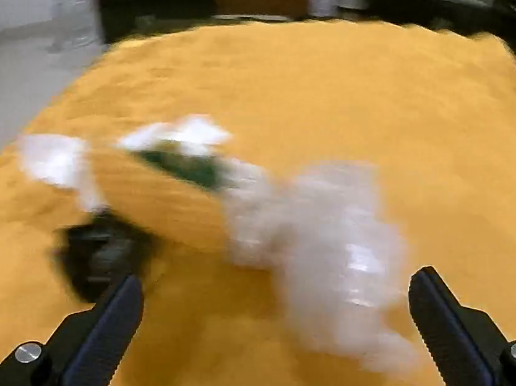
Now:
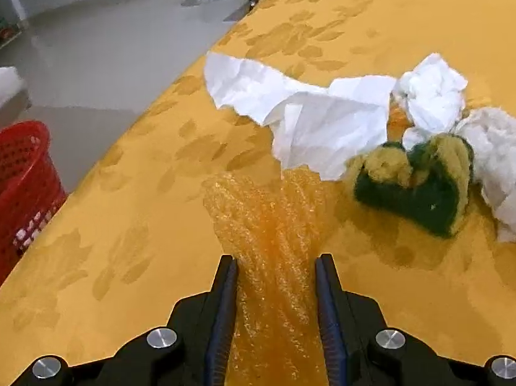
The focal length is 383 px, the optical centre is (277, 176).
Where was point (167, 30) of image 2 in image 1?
[33, 77]
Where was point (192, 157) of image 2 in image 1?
[15, 205]
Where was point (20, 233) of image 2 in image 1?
out of view
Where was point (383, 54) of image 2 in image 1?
[175, 112]
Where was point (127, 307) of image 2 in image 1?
out of view
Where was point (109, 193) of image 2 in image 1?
out of view
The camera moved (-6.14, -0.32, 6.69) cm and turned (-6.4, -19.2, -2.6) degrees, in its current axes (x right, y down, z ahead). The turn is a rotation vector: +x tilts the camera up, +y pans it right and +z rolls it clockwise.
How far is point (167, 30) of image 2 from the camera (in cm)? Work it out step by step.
Match in image 1: (33, 77)
Lens distortion: too large to triangulate
Depth: about 160.9 cm
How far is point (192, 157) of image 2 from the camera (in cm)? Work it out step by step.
Match in image 1: (15, 205)
Lens distortion: too large to triangulate
Depth: about 25.7 cm
